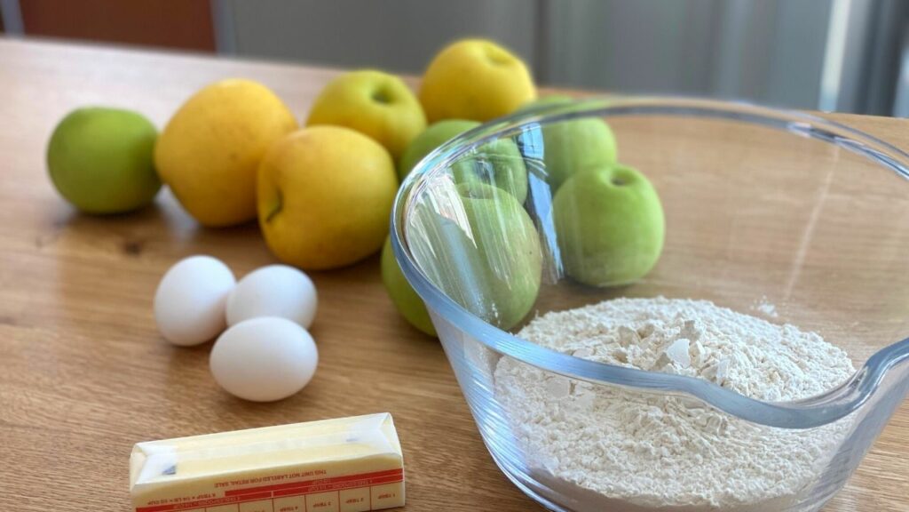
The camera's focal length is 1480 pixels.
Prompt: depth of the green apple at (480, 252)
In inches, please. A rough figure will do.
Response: 31in.

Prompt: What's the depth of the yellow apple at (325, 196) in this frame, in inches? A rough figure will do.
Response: 34in.

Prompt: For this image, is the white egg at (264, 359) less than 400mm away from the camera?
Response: No.

